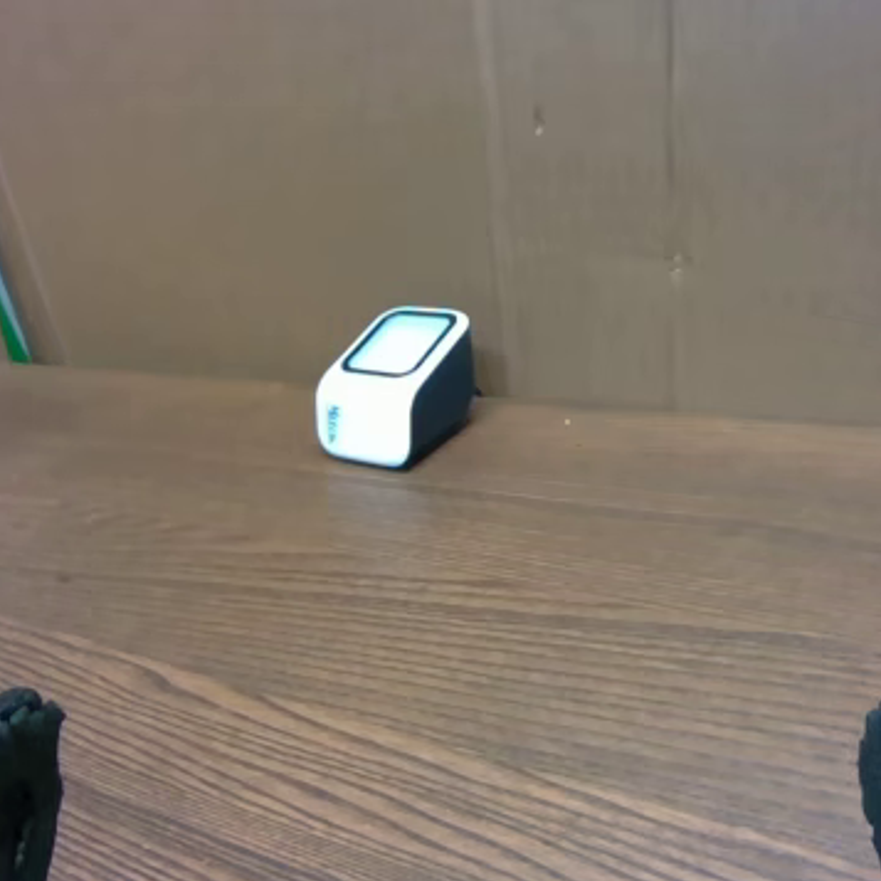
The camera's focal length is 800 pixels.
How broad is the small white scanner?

123mm

